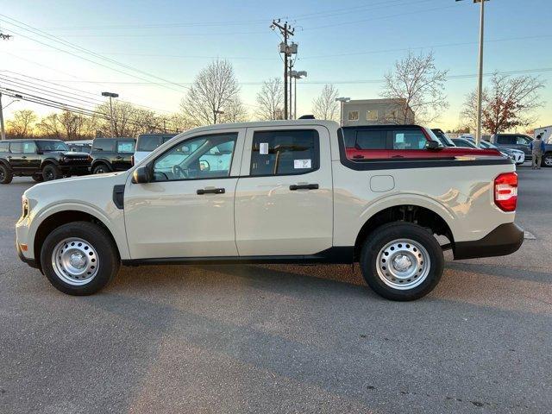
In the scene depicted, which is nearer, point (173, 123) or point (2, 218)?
point (2, 218)

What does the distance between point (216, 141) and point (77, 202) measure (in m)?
1.61

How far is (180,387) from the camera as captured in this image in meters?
2.78

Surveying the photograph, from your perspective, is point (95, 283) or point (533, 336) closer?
point (533, 336)

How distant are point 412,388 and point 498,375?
2.17ft

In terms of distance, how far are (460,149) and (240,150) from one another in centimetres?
790

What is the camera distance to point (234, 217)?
4199 mm

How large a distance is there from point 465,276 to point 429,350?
2.09 m

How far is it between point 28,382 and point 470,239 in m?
4.01

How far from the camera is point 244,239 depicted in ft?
13.9

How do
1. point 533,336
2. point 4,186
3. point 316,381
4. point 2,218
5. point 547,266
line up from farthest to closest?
point 4,186
point 2,218
point 547,266
point 533,336
point 316,381

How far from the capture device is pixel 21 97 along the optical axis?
40.4 metres

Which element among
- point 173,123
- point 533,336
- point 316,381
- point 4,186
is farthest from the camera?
point 173,123

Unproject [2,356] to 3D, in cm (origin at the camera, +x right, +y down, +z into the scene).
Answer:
(-217, 118, 323)

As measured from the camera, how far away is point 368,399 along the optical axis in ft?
8.59

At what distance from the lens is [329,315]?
3912 millimetres

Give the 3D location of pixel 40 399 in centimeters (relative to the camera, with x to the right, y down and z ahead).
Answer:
(-154, 126, 268)

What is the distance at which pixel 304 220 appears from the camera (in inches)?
164

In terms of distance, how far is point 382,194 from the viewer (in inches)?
161

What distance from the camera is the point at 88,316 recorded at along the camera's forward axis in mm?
3980

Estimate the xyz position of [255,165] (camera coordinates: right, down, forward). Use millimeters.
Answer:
(-209, -432, 4223)

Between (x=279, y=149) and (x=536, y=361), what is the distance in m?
2.85

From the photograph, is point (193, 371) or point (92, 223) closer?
point (193, 371)
